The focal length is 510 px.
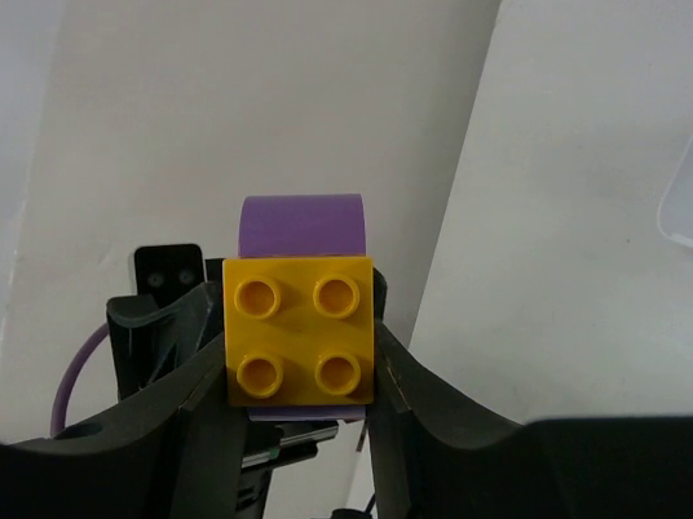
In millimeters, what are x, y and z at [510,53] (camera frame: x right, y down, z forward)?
(195, -246, 615)

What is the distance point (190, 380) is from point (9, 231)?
0.741m

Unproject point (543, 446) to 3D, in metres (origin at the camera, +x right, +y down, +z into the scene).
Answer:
(0.013, 0.012, 0.033)

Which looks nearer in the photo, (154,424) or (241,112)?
(154,424)

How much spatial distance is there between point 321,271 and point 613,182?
0.371m

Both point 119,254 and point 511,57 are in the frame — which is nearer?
point 511,57

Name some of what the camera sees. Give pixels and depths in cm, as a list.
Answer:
- yellow brick (299, 331): 10.8 cm

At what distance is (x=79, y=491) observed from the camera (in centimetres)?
4.8

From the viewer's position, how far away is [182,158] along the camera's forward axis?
2.234 feet

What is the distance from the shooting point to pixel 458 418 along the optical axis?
0.076 meters

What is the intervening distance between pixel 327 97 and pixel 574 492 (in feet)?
2.373

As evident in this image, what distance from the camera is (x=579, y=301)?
1.361 feet

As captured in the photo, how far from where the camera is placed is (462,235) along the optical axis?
63.8 centimetres

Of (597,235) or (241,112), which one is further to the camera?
(241,112)

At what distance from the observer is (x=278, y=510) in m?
0.826

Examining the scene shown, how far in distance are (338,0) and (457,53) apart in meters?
0.187

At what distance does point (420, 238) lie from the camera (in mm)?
783

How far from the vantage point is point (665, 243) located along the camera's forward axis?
0.347 metres
